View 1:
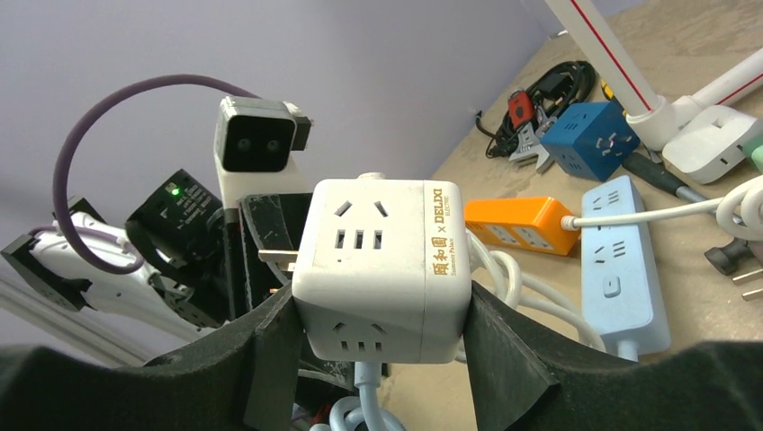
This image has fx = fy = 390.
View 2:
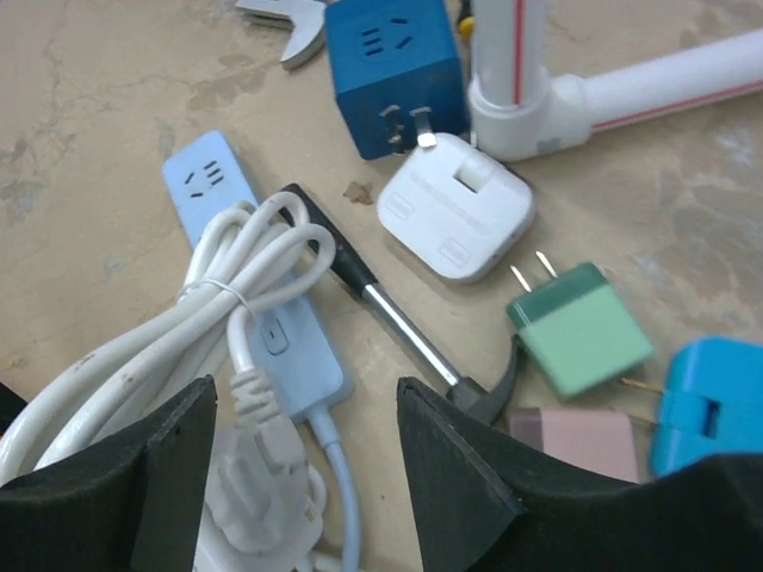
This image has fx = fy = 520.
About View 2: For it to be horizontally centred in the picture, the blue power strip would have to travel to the right.
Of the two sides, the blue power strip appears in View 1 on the right.
